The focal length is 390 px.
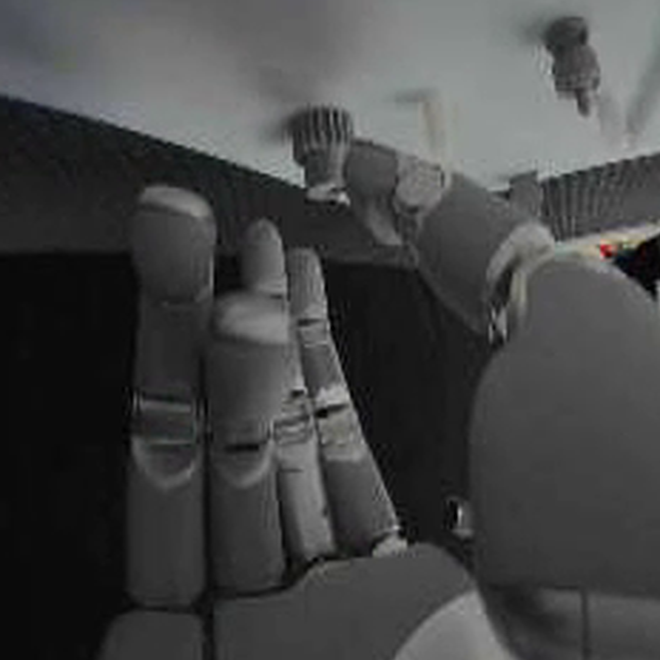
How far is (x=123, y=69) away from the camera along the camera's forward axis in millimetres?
83

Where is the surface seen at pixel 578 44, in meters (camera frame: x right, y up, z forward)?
(0.065, 0.064, 0.079)

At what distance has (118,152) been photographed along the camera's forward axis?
0.12 metres

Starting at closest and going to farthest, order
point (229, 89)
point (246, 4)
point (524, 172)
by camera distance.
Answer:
point (246, 4) → point (229, 89) → point (524, 172)

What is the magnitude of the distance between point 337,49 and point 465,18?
0.03 meters

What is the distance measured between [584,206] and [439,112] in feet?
1.04

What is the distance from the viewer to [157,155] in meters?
0.14

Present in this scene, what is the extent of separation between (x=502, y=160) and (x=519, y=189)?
0.093 ft

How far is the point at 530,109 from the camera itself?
129mm

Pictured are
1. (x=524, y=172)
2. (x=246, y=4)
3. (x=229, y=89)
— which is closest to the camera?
(x=246, y=4)

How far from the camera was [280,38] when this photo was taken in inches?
3.36

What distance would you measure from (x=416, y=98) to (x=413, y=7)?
4.2 centimetres

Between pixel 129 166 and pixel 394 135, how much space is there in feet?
0.34

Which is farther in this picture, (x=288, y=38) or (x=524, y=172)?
(x=524, y=172)

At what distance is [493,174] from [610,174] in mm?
123

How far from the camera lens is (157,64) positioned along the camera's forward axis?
8.4 cm

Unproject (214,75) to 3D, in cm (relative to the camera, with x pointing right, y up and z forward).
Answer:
(-3.3, 5.4, 9.4)

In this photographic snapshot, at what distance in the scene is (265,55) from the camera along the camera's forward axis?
0.298 feet

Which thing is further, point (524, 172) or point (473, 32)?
point (524, 172)

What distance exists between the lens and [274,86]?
10.4 cm

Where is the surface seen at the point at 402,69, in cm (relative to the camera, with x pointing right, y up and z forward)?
(2.0, 6.2, 10.3)

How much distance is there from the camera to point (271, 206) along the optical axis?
217 mm
